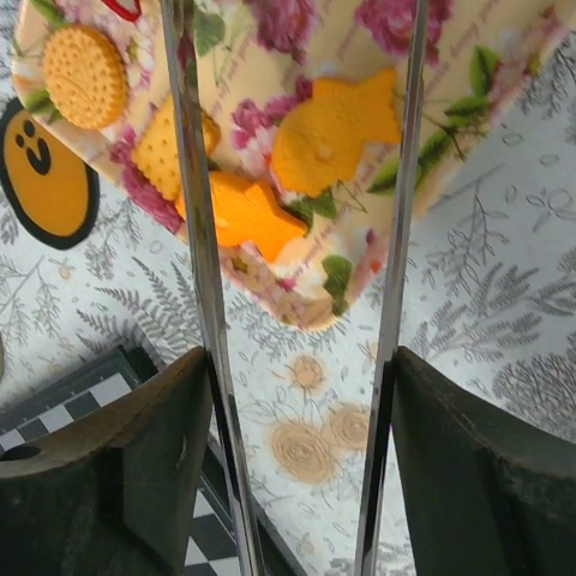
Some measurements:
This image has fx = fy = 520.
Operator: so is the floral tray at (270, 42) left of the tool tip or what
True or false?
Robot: true
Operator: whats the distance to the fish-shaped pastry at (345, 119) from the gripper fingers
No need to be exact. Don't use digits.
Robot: four inches
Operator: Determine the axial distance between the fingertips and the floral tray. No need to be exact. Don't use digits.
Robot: five inches
